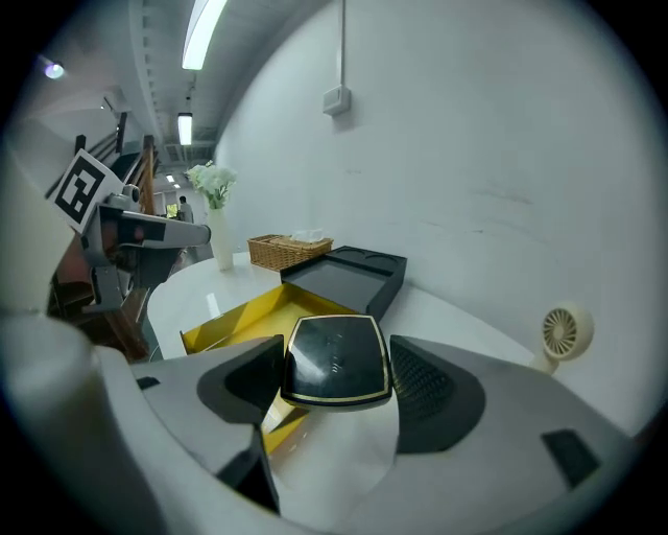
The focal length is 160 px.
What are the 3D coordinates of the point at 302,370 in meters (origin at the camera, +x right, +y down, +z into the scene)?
(-0.020, 0.062, 0.079)

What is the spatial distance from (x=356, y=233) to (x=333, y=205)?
0.480 feet

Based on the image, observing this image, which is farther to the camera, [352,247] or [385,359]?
[352,247]

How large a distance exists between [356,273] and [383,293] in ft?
0.337

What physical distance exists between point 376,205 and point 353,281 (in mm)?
262

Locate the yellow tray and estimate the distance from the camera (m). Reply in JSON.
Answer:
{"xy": [245, 322], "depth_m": 0.260}

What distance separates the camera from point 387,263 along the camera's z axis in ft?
1.244

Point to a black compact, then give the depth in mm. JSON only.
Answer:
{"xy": [334, 362], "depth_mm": 80}

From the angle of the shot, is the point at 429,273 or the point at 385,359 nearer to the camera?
the point at 385,359

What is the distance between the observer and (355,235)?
0.533 m

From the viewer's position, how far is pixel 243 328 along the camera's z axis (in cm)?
25.4

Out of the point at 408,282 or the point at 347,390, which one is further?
the point at 408,282

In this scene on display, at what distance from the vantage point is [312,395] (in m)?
0.067

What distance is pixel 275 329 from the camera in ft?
0.851

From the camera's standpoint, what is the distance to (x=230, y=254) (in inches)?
19.91

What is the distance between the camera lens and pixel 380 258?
0.413 meters

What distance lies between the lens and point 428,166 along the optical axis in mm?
322

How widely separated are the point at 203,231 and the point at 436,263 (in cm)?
47.1

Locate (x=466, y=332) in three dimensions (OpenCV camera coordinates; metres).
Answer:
(0.255, 0.139, 0.244)
